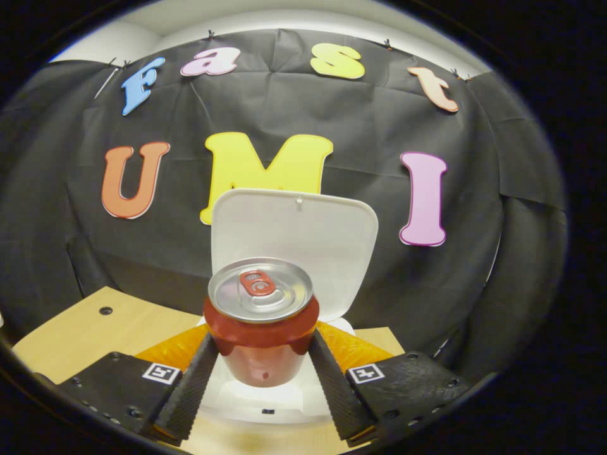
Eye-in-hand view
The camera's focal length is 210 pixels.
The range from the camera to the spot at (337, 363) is 79 mm.
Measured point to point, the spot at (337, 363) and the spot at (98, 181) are 881 mm apart.
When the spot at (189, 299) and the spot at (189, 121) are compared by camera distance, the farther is the spot at (189, 299).
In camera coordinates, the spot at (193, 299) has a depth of 540 mm.
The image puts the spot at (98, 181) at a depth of 430 mm.
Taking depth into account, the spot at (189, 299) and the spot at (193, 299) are 17 mm apart.
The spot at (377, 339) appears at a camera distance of 544 mm.
